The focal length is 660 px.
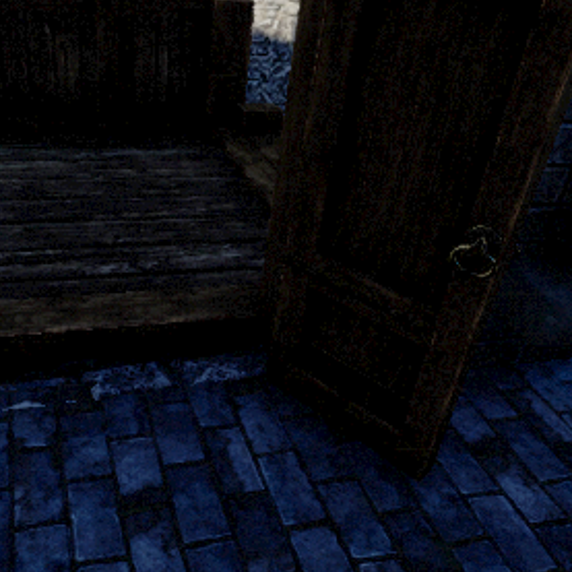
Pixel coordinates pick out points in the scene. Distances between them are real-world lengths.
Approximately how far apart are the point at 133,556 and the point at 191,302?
4.92 feet

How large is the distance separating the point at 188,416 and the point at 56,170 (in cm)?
282

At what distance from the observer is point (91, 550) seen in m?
2.15

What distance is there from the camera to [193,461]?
2.57 metres

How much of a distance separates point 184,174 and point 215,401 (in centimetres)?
268

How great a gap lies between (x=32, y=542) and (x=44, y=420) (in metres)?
0.61

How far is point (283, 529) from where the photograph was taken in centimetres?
236

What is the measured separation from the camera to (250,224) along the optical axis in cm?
451

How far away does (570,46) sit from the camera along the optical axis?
1.85 meters

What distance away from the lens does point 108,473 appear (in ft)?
8.02

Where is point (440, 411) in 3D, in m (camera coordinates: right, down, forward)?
(0.56, 0.48, 2.48)

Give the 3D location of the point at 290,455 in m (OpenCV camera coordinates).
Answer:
(0.00, 0.70, 2.69)

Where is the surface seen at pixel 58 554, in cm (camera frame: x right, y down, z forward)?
(-77, 91, 211)

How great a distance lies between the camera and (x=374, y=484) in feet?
8.60

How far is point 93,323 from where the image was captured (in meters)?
3.12

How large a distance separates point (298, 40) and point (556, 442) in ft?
6.74

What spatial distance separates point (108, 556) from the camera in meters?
2.14
